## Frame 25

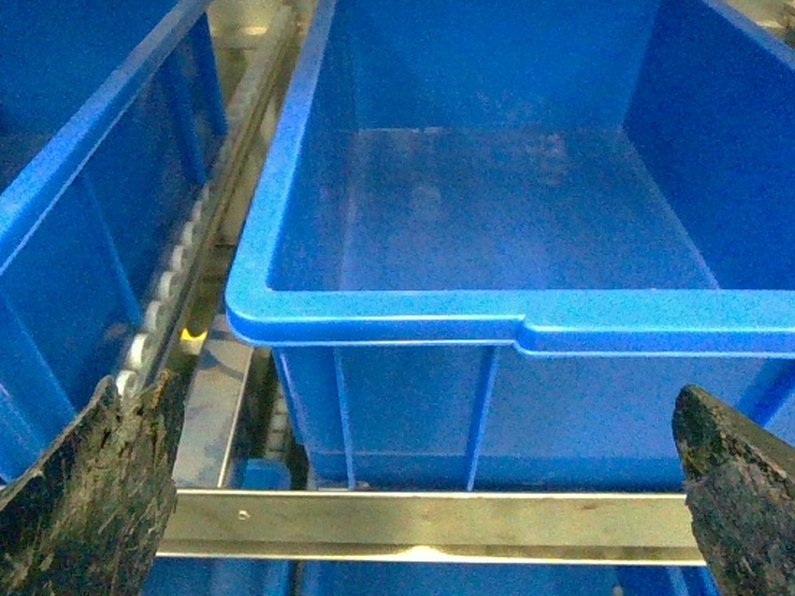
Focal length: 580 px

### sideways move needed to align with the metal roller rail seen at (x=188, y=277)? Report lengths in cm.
Left 17.6 centimetres

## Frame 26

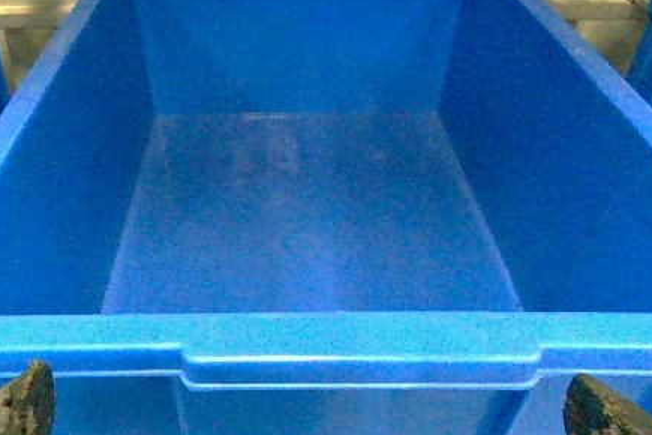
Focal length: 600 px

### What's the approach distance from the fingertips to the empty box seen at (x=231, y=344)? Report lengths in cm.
~7.8 centimetres

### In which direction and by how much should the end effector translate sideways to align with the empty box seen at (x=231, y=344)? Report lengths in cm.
Left 1.8 centimetres

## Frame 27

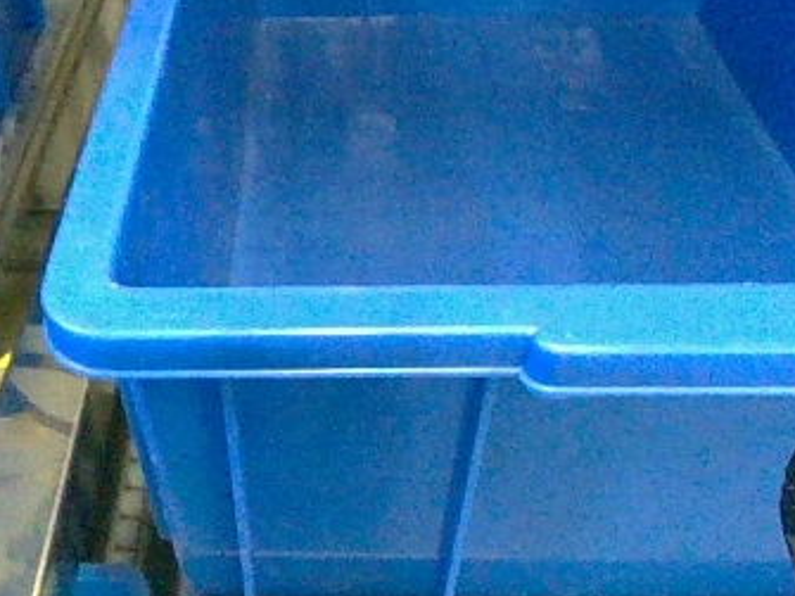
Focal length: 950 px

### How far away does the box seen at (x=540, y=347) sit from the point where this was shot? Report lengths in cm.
~21.5 centimetres

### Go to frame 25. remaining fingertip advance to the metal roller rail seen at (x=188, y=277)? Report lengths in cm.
~34.9 centimetres

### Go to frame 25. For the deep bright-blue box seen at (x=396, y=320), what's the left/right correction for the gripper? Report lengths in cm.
Left 0.2 centimetres

